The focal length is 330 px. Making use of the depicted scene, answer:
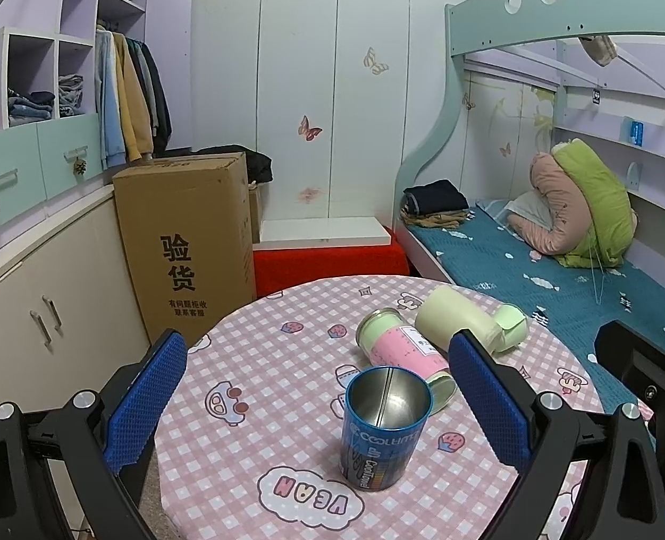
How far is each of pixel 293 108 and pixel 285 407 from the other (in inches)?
61.07

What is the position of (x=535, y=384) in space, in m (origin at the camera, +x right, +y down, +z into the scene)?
(0.272, 0.159, 0.362)

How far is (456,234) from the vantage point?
5.116 ft

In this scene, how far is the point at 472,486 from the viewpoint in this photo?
0.823ft

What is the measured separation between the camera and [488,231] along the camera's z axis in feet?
5.325

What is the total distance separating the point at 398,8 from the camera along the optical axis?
1327 millimetres

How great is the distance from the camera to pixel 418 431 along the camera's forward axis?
0.706 feet

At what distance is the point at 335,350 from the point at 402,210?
56.30 inches

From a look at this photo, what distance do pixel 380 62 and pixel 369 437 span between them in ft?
5.770

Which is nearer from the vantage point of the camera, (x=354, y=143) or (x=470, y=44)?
(x=470, y=44)

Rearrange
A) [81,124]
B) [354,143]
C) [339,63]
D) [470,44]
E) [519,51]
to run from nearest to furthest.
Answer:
[81,124] → [519,51] → [470,44] → [339,63] → [354,143]

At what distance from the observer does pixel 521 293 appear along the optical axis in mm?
1084

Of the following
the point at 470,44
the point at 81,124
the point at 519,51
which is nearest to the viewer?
the point at 81,124

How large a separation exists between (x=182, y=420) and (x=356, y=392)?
212 mm

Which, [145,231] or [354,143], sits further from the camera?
[354,143]

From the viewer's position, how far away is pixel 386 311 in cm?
41.2

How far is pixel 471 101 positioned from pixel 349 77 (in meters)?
0.738

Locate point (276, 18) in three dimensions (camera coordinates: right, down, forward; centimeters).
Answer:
(-27.2, -127.0, 129.0)

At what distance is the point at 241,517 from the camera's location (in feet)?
0.732

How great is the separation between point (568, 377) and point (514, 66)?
193.1cm

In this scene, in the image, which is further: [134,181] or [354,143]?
[354,143]

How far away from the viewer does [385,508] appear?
9.44 inches

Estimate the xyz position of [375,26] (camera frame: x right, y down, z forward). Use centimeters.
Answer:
(24.7, -127.0, 137.0)
